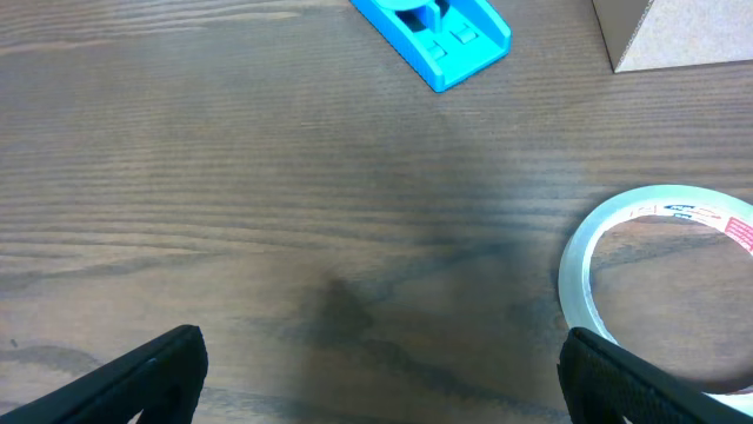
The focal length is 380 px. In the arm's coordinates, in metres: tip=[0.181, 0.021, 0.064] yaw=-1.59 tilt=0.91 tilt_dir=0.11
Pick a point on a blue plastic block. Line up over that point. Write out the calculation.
Blue plastic block: at (448, 34)
Spot straight below the gripper: (405, 367)
Error right in the image ≈ 0.031 m
Error up in the image ≈ 0.184 m
Image right, in the arm's axes = (cos(yaw), sin(yaw)) = (cos(-1.59), sin(-1.59)) = (-0.019, -1.000)
Image up, in the arm's axes = (-sin(yaw), cos(yaw)) = (1.000, -0.019)
Move = error right × image right + error up × image up = 0.031 × (-0.019, -1.000) + 0.184 × (1.000, -0.019) = (0.183, -0.034) m
Goal = tip + move = (0.181, 0.021) + (0.183, -0.034) = (0.364, -0.013) m
Length of the move = √(0.183² + (-0.034)²) = 0.186 m
Lined up before moving (within 0.02 m)? 0.186 ≥ 0.02, so no
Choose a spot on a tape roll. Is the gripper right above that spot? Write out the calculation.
Tape roll: at (694, 204)
Spot straight below the gripper: (405, 367)
Error right in the image ≈ 0.128 m
Error up in the image ≈ 0.064 m
Image right, in the arm's axes = (cos(yaw), sin(yaw)) = (cos(-1.59), sin(-1.59)) = (-0.019, -1.000)
Image up, in the arm's axes = (-sin(yaw), cos(yaw)) = (1.000, -0.019)
Move = error right × image right + error up × image up = 0.128 × (-0.019, -1.000) + 0.064 × (1.000, -0.019) = (0.062, -0.129) m
Goal = tip + move = (0.181, 0.021) + (0.062, -0.129) = (0.243, -0.108) m
Length of the move = √(0.062² + (-0.129)²) = 0.143 m
Lined up (within 0.02 m)? 0.143 ≥ 0.02, so no
